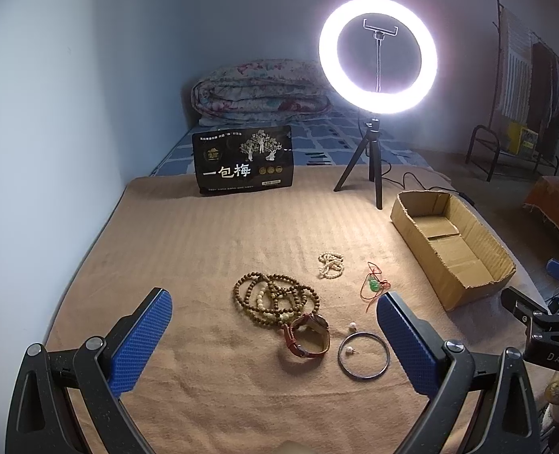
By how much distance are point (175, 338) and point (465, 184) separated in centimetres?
184.0

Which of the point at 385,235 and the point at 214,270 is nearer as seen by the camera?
the point at 214,270

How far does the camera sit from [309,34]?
1.114 metres

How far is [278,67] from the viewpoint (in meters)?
1.029

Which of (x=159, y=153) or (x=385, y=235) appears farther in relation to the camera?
(x=159, y=153)

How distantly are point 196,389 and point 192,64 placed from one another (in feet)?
4.728

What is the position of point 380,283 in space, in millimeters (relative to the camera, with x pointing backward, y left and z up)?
(-367, -162, -91)

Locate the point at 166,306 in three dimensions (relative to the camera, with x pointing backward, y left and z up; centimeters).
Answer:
(-10.1, 5.1, -3.7)

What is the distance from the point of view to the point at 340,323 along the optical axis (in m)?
0.317

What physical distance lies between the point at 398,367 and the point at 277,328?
174mm

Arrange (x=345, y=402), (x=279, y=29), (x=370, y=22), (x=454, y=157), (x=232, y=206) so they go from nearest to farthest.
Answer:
(x=345, y=402), (x=370, y=22), (x=232, y=206), (x=279, y=29), (x=454, y=157)

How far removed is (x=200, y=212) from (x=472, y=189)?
1689mm

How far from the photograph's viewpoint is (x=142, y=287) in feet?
1.180

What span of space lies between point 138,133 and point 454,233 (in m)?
0.916

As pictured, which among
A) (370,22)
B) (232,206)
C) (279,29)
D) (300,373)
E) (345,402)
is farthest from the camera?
(279,29)

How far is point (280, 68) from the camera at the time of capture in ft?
3.375

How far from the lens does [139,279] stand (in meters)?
0.371

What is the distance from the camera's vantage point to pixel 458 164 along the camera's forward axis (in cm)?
160.1

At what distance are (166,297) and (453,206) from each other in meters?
0.585

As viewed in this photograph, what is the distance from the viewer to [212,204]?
55.2cm

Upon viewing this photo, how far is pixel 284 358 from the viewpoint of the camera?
28.0cm

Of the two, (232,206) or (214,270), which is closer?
(214,270)

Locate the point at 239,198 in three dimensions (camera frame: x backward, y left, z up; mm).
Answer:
(-573, 94, 66)
